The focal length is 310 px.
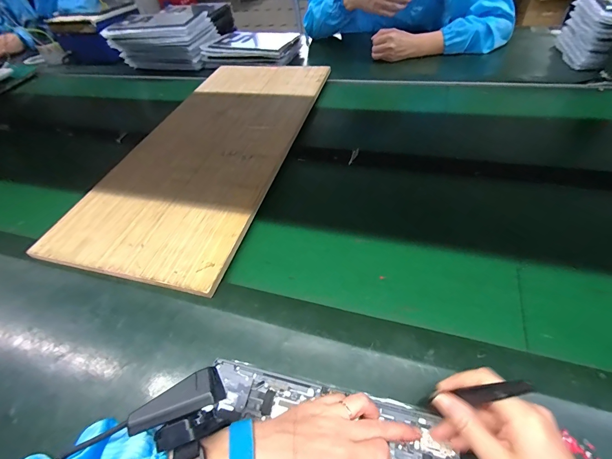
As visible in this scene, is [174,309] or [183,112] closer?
[174,309]

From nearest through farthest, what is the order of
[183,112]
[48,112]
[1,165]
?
1. [183,112]
2. [1,165]
3. [48,112]

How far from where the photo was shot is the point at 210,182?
566 mm

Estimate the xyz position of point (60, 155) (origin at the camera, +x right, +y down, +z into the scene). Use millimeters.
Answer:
(-719, -216, 909)

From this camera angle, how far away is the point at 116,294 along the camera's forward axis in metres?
0.45

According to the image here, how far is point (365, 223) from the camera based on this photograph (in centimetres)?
61.7

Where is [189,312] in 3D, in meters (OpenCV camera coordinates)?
(-0.158, 0.113, 0.420)

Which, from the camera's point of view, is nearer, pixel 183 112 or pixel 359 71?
pixel 183 112

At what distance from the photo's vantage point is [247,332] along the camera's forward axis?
391 millimetres

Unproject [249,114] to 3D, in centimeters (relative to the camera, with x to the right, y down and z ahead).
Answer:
(-12.9, -26.1, 70.2)

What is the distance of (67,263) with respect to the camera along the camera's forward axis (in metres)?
0.49

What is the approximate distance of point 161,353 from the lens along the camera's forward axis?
0.39 metres

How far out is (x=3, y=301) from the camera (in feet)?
1.55

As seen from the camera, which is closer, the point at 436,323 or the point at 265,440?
the point at 265,440

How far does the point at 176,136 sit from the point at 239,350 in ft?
1.61

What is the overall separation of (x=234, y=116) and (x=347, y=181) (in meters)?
0.31

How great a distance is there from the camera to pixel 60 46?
1116mm

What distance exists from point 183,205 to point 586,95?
2.951 feet

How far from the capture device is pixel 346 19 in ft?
2.98

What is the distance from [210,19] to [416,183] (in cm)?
88.2

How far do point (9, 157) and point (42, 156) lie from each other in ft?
0.24

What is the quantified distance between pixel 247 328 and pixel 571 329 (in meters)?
0.38

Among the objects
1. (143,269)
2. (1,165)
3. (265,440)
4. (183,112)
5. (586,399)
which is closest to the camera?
(265,440)
